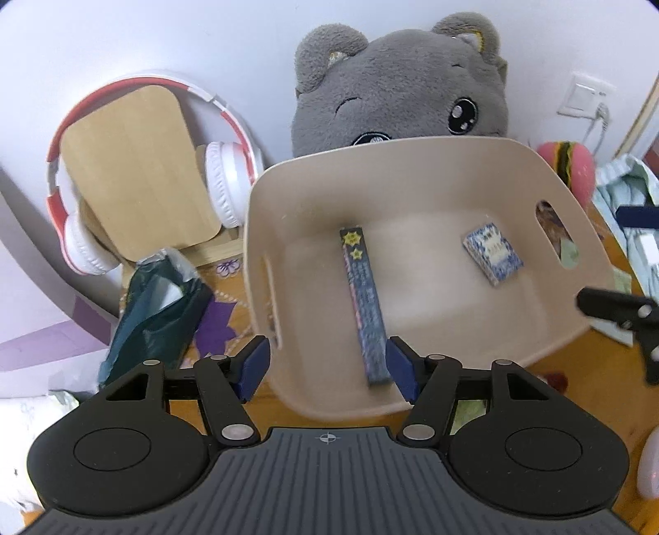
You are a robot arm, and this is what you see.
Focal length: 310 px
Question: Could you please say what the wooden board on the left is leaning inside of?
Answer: the headphones

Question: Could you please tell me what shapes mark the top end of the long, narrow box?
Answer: yellow stars

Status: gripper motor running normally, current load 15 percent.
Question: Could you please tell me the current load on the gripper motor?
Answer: 15 percent

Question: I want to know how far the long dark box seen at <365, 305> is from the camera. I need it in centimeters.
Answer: 30.5 centimeters

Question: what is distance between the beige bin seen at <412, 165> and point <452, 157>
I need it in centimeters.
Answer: 4.4 centimeters

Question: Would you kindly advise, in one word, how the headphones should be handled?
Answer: Gently

